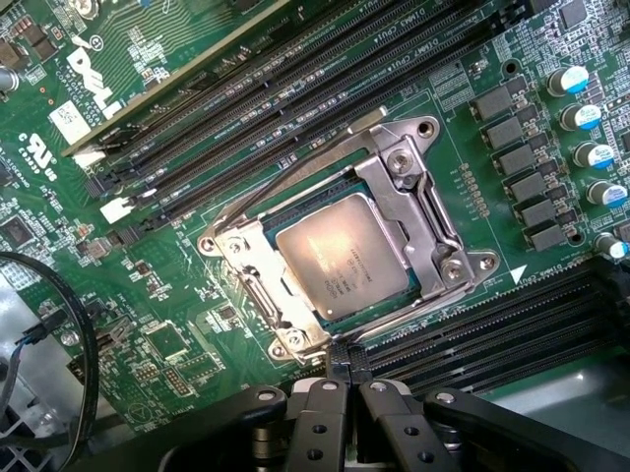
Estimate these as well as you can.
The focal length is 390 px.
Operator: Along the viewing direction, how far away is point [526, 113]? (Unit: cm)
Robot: 12.9 centimetres from the camera.
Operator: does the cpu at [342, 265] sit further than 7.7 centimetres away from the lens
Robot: Yep
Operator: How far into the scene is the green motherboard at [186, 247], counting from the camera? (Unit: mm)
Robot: Maybe 161 millimetres.
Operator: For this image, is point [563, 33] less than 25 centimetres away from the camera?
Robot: Yep
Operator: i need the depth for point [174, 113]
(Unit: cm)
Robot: It's about 13.8 centimetres away.
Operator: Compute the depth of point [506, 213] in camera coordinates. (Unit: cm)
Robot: Depth: 14.2 centimetres.
